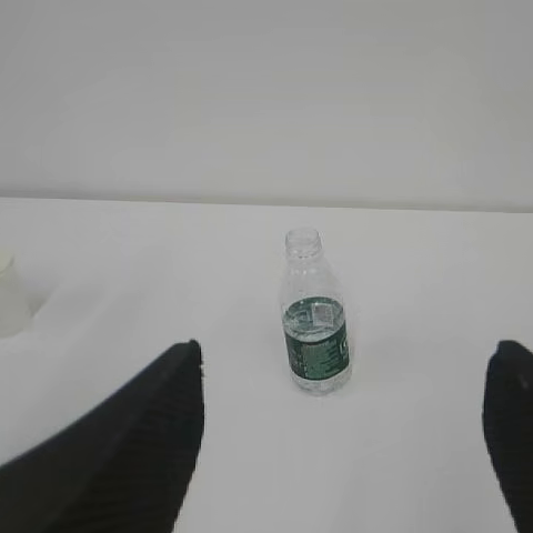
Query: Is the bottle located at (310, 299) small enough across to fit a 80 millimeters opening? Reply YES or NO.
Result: YES.
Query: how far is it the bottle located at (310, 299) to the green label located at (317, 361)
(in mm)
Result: 63 millimeters.
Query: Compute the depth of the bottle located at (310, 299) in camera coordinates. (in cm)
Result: 47.7 centimeters.
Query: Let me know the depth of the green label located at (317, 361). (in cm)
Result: 49.9 centimeters.
